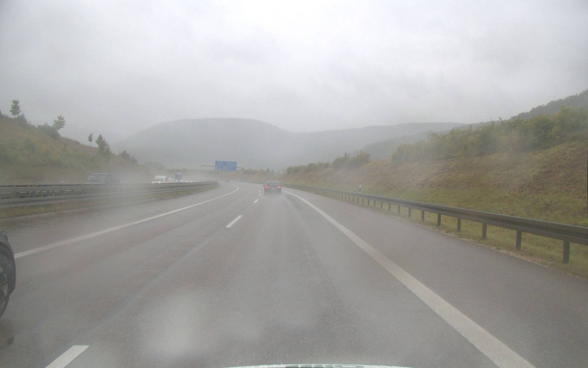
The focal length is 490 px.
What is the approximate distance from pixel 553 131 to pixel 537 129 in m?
0.84

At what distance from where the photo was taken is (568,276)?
26.7ft

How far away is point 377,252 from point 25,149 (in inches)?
3240

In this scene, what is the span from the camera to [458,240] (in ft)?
42.2

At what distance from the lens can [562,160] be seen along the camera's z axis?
21.8m

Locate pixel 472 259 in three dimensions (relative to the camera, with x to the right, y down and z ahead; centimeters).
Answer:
(348, 149, 991)

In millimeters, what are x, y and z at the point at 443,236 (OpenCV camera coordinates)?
(4057, 1475, 13816)

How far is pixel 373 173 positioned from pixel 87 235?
50791 millimetres

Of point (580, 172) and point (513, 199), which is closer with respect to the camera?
point (580, 172)

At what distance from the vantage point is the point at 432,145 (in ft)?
144

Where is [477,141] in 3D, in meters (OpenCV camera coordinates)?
(12.69, -2.64, 35.02)

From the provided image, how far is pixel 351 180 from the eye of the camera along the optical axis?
70870mm

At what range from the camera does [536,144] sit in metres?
26.6

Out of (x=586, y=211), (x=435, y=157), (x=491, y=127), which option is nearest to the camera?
(x=586, y=211)

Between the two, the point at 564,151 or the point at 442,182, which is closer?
the point at 564,151

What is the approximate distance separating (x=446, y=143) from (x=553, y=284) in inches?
1394

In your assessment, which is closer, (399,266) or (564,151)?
(399,266)

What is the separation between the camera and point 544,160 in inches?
918

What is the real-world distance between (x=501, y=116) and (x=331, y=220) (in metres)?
19.6

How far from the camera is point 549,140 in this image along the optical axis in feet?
84.4

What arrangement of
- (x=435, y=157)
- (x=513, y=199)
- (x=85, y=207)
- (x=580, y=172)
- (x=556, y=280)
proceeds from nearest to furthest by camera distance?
(x=556, y=280)
(x=580, y=172)
(x=513, y=199)
(x=85, y=207)
(x=435, y=157)

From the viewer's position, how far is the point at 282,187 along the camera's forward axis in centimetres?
4915

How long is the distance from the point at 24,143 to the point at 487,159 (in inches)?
2913
